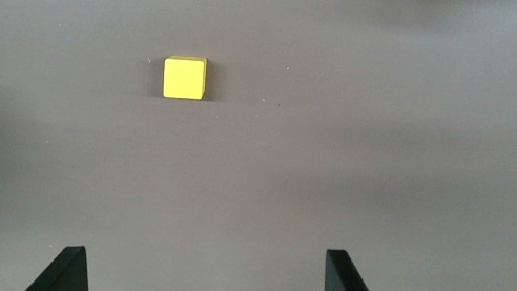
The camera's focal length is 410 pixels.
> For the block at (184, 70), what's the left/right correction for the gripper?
left 5.2 cm
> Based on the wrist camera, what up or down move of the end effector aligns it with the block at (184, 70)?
up 7.0 cm
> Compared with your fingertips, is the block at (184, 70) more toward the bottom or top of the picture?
top
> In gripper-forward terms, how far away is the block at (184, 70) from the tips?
36.4 cm
